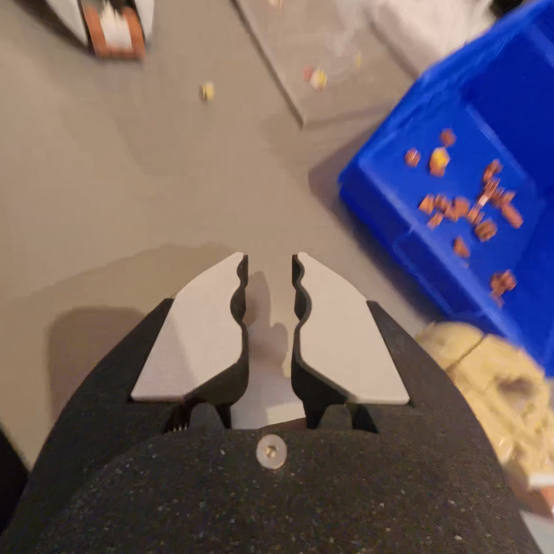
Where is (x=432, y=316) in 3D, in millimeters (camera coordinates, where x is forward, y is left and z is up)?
(231, -137, -35)

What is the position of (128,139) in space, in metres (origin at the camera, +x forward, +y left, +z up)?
(0.175, 0.103, 0.096)

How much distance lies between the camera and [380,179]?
17.6 centimetres

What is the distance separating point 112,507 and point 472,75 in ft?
1.374

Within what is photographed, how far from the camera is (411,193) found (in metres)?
0.256

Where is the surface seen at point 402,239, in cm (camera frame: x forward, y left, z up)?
(18.7, -9.0, 2.7)

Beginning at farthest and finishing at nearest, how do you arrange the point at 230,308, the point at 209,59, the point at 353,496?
the point at 209,59 → the point at 230,308 → the point at 353,496

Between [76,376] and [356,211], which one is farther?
[356,211]

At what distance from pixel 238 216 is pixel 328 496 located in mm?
171

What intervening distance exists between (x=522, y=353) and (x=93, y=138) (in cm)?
29.6

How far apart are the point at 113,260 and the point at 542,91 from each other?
0.452 meters

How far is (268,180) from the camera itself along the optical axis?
0.206 metres

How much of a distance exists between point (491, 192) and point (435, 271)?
181 mm

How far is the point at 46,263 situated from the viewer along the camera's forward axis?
0.142m

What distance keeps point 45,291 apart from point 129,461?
5.44 inches

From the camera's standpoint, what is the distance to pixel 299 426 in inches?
6.68

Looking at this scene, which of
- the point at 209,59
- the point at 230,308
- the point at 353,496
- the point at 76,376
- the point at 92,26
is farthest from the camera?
the point at 209,59

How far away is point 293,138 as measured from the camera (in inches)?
8.86

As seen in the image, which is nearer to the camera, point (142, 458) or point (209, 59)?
point (142, 458)

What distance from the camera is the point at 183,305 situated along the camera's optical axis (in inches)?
3.56

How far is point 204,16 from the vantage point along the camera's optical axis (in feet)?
0.733

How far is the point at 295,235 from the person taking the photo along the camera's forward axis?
0.665 ft
